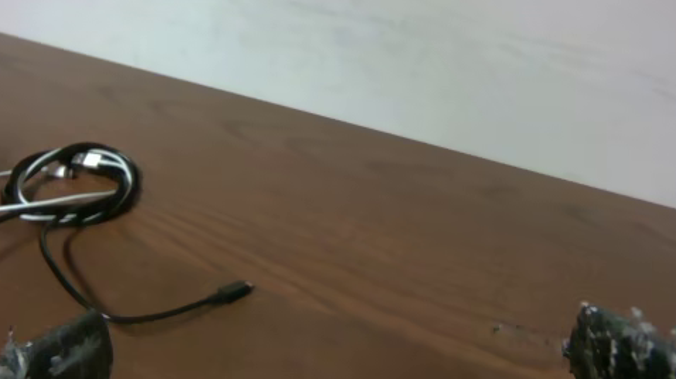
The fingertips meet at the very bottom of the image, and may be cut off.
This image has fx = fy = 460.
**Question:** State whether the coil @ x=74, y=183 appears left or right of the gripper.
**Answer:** Left for the coil @ x=74, y=183.

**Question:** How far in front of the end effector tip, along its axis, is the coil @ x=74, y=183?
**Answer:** 323 mm or so.

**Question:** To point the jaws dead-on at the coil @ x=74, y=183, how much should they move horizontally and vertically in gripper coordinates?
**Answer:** Go 245 mm to the left and 99 mm down.

